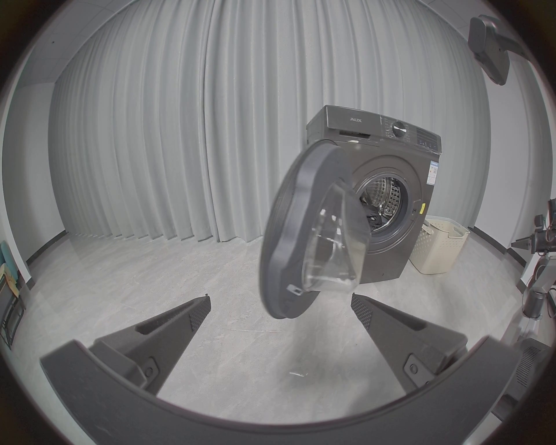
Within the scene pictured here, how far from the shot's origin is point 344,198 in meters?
0.287

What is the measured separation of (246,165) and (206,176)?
0.283m

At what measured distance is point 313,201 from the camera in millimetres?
224

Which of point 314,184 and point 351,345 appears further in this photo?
point 351,345

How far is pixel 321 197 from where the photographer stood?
0.799ft

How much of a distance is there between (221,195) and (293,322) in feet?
3.008

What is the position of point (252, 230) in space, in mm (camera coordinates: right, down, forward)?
(-195, 63, 1184)

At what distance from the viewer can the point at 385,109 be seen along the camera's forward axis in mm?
779

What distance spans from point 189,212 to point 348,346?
4.168ft

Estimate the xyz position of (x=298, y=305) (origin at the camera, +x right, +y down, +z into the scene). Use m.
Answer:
(0.045, 0.180, 0.297)

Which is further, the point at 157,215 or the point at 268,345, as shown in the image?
the point at 157,215

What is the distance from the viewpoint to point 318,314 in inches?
24.77

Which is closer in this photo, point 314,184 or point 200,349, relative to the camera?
point 314,184

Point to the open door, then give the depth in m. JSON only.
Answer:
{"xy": [306, 232], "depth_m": 0.230}

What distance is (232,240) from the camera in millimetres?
1236

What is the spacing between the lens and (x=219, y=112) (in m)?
0.822

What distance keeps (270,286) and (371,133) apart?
573 mm

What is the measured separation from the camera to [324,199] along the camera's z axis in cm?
25.8
